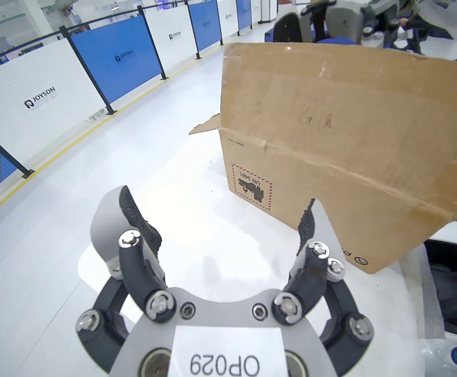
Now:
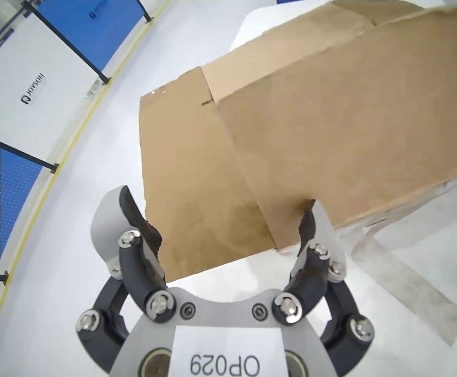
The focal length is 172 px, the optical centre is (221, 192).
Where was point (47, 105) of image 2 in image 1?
[47, 115]
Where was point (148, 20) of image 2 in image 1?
[163, 78]
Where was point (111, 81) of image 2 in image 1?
[116, 113]
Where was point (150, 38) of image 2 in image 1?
[161, 91]
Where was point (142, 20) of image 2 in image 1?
[158, 76]
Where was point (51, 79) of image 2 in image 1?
[61, 94]
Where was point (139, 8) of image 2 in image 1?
[158, 67]
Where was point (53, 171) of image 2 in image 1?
[25, 176]
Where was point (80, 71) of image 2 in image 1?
[91, 98]
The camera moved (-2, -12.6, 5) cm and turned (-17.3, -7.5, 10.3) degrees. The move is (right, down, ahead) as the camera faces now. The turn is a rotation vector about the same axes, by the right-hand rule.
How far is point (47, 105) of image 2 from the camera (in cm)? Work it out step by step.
In image 1: (47, 115)
Lens distortion: too large to triangulate
Depth: about 186.9 cm
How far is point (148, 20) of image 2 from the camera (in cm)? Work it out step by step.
In image 1: (163, 78)
Lens distortion: too large to triangulate
Depth: about 271.5 cm
